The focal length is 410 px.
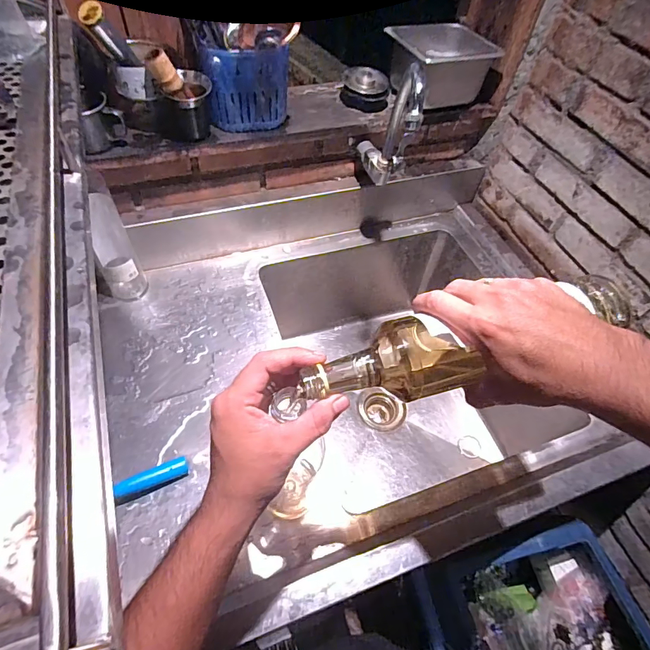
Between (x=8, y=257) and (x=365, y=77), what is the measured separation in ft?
2.241

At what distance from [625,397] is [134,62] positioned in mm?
708

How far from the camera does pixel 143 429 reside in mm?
617

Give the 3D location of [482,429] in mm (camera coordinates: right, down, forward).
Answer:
(368, 245, 953)

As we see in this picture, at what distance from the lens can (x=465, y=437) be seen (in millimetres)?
955

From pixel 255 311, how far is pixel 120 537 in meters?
0.404

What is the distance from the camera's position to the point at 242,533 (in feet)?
0.939

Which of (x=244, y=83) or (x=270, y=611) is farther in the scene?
(x=244, y=83)

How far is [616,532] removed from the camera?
0.818 m

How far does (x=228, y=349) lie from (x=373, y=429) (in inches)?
17.18

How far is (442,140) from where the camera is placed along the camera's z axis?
84.7cm

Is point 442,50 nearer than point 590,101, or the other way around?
point 590,101

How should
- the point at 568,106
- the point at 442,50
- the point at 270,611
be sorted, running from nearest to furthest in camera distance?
the point at 270,611, the point at 568,106, the point at 442,50

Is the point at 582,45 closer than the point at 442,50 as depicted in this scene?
Yes

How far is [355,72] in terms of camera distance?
744 millimetres

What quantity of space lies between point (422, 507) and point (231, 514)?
0.373 meters

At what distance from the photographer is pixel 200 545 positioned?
275mm

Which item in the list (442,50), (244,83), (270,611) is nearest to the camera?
(270,611)

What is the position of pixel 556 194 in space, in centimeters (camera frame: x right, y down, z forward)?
(43.5, -24.6, 76.5)

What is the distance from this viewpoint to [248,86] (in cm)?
62.6

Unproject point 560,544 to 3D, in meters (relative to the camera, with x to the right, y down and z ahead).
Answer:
(0.367, 0.342, 0.633)

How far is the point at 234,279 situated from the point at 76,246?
20.64 inches

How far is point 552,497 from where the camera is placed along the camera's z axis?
0.580m
